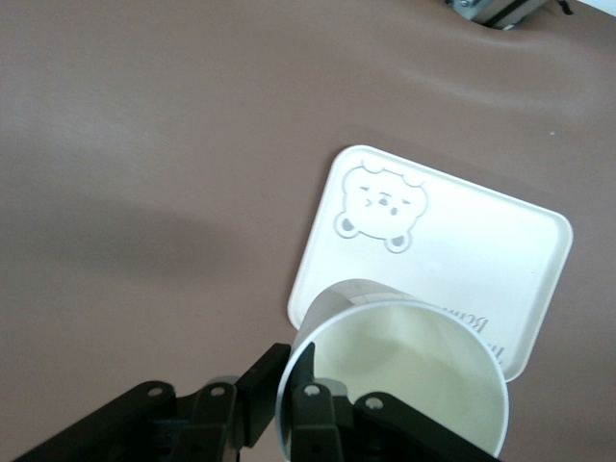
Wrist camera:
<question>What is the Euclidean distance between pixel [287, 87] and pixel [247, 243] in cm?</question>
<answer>Roughly 17.5 cm</answer>
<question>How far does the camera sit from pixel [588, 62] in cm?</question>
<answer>Roughly 43.6 cm</answer>
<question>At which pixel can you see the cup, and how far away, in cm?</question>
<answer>[404, 376], 19.4 cm</answer>
